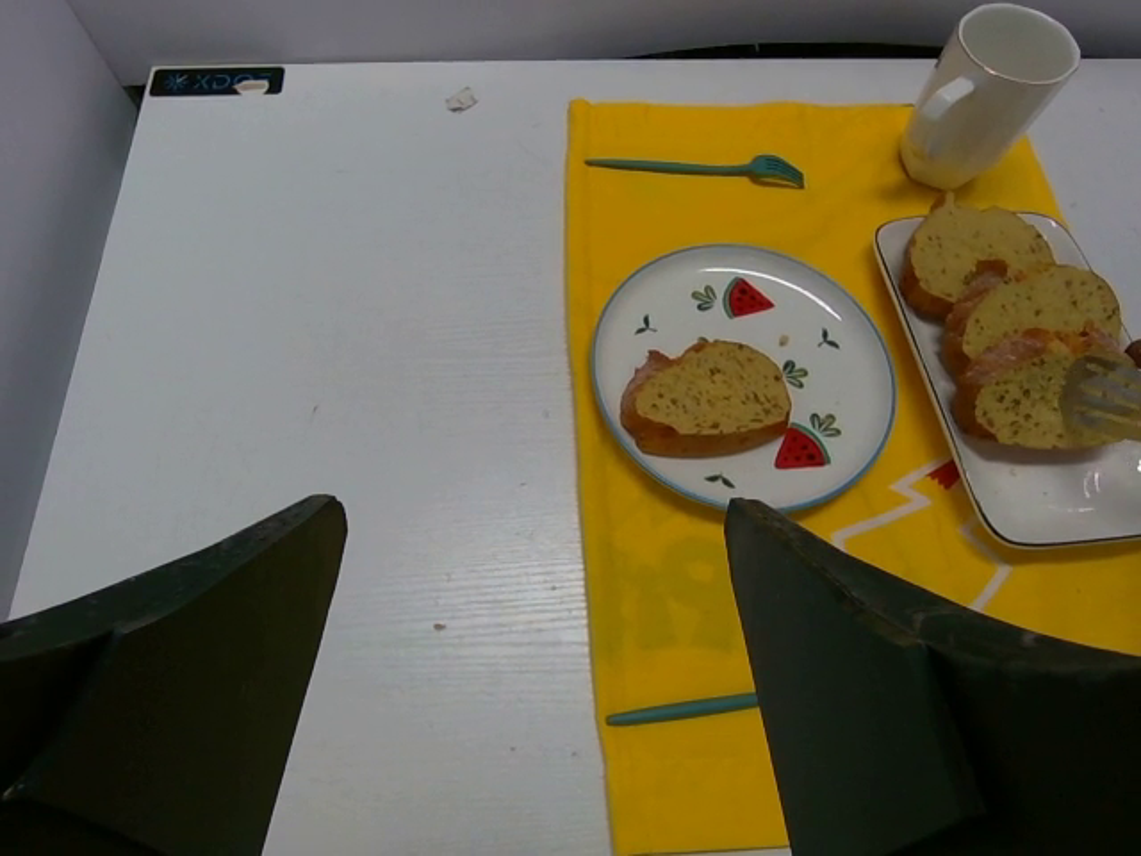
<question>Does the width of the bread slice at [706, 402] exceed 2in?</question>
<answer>Yes</answer>
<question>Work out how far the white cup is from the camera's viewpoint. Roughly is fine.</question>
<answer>20in.</answer>
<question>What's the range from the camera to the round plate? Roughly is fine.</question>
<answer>Approximately 20in.</answer>
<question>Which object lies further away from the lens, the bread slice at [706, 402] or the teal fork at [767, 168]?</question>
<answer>It's the teal fork.</answer>
